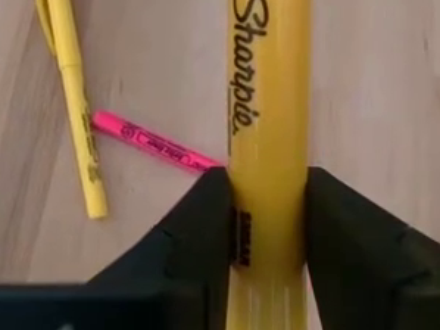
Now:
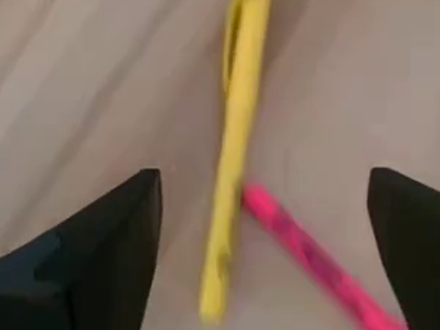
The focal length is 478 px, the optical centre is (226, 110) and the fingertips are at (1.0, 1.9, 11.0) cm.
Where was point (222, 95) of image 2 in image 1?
[53, 58]
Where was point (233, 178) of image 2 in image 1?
[81, 115]
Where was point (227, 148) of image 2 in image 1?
[69, 96]
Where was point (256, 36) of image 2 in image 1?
[64, 6]
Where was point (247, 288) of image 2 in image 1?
[114, 179]
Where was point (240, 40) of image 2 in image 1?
[52, 13]
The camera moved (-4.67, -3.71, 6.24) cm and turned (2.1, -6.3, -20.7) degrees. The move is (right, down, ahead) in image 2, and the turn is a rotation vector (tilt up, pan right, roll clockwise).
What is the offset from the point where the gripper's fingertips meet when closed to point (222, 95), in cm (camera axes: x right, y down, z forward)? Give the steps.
Match in image 1: (53, 58)
Lens distortion: small
With the camera's turn undone = (53, 58) rotated by (-2.1, 6.3, 20.7) degrees = (135, 30)
Disparity in x = 135 - 222 = -87 px
Pixels from centre = 135 - 226 = -91 px
Depth = (focal length * move right - pixels from centre * move ahead) / disparity = (478 * (-4.67) - (-91) * 6.24) / (-87) = (-2232.26 - (-567.84)) / (-87) = -1664.42 / (-87) = 19.1 cm
Right of the camera = (x - centre x) * depth / focal length = (222 - 226) * 19.1 / 478 = -0.2 cm
Down from the camera = (y - centre y) * depth / focal length = (95 - 110) * 19.1 / 478 = -0.6 cm
Offset = (right, down, depth) - fingertips = (-0.2, -0.6, 19.1) - (1.0, 1.9, 11.0) = (-1.2, -2.5, 8.1) cm
Would closing now pinch that exact spot? no
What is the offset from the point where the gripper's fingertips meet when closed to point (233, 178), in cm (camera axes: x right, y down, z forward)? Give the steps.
Match in image 1: (81, 115)
Lens distortion: small
With the camera's turn undone = (81, 115) rotated by (-2.1, 6.3, 20.7) degrees = (140, 91)
Disparity in x = 140 - 233 = -93 px
Pixels from centre = 140 - 226 = -86 px
Depth = (focal length * move right - pixels from centre * move ahead) / disparity = (478 * (-4.67) - (-86) * 6.24) / (-93) = (-2232.26 - (-536.64)) / (-93) = -1695.62 / (-93) = 18.2 cm
Right of the camera = (x - centre x) * depth / focal length = (233 - 226) * 18.2 / 478 = 0.3 cm
Down from the camera = (y - centre y) * depth / focal length = (178 - 110) * 18.2 / 478 = 2.6 cm
Offset = (right, down, depth) - fingertips = (0.3, 2.6, 18.2) - (1.0, 1.9, 11.0) = (-0.7, 0.7, 7.2) cm
Would closing now pinch that exact spot? no
